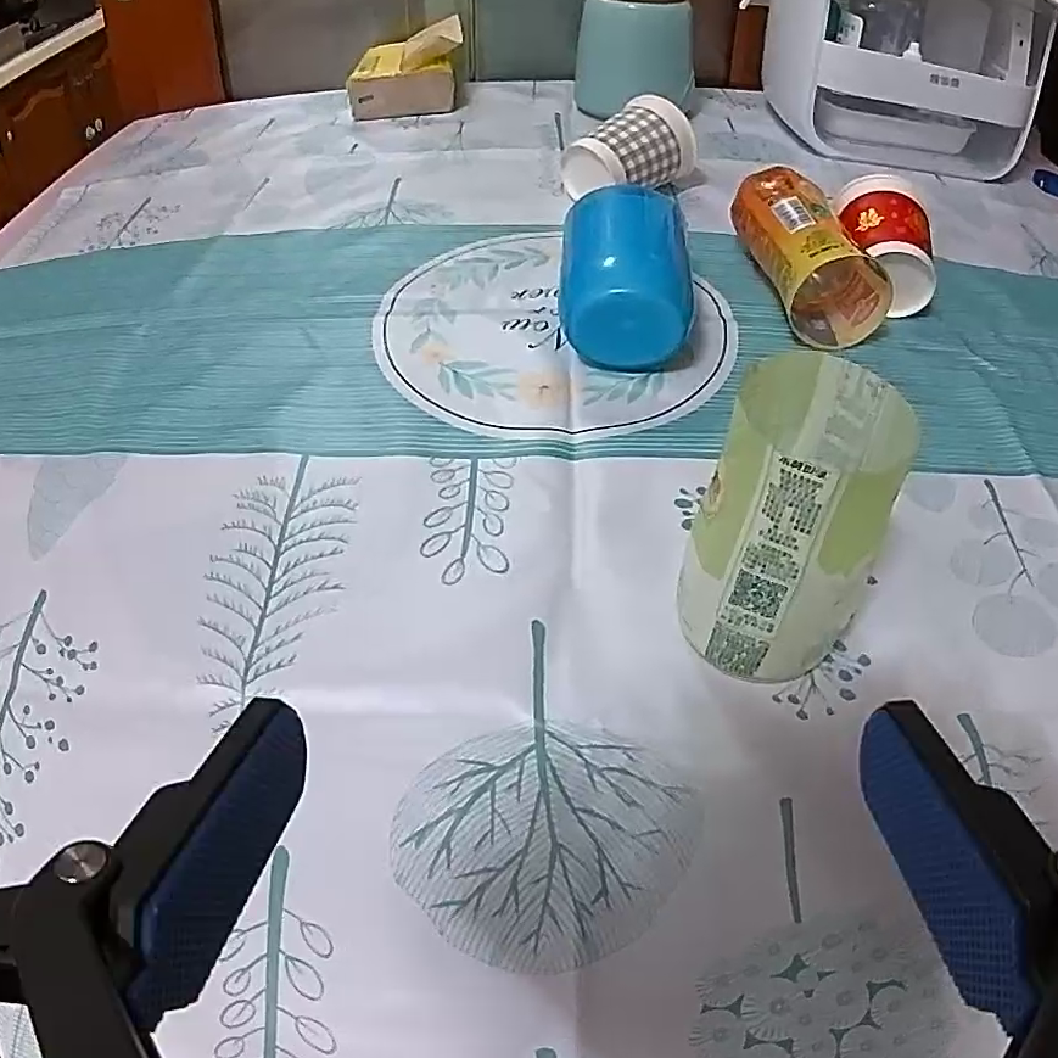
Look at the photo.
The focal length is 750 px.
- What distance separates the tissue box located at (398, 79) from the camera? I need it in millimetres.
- Close to 615mm.
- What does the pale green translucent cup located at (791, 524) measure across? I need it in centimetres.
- 5.6cm wide.
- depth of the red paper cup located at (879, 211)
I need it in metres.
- 0.416m.
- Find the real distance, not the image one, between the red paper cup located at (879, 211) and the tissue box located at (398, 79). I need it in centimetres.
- It comes to 46.5cm.
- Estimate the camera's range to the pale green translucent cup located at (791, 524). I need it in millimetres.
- 208mm from the camera.
